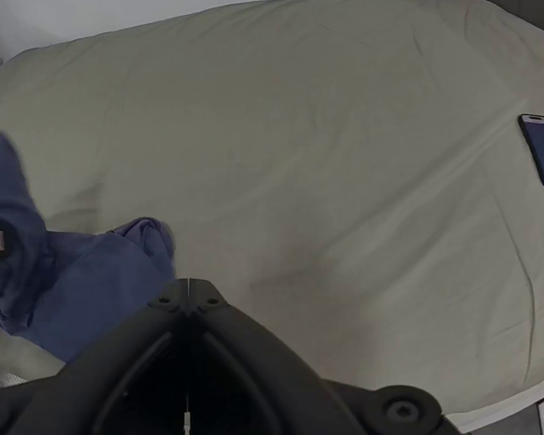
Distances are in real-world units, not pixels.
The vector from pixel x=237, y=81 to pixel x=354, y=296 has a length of 0.44 meters.
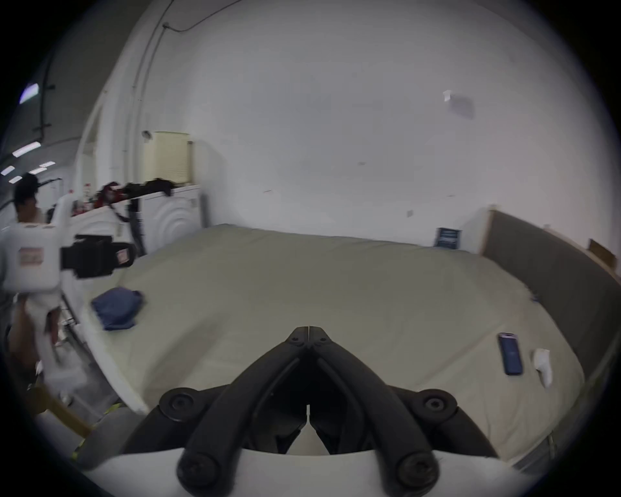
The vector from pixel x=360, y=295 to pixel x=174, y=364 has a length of 0.55 meters.
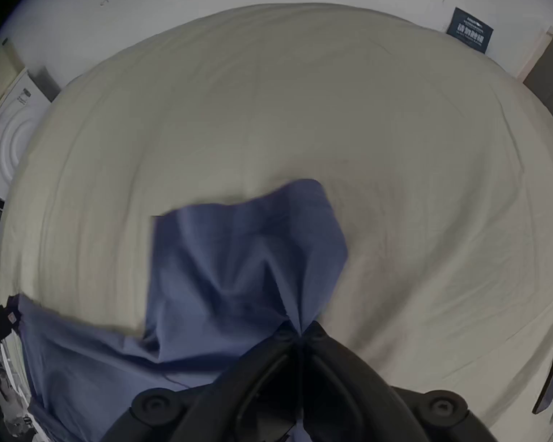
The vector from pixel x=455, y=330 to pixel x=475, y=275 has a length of 0.04 meters.
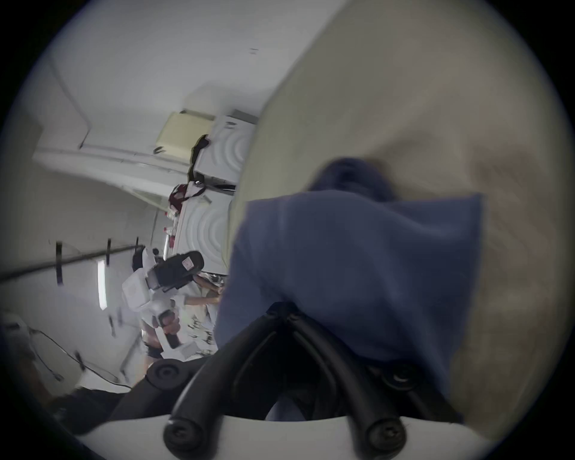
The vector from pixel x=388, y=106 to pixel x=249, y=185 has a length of 0.49 meters.
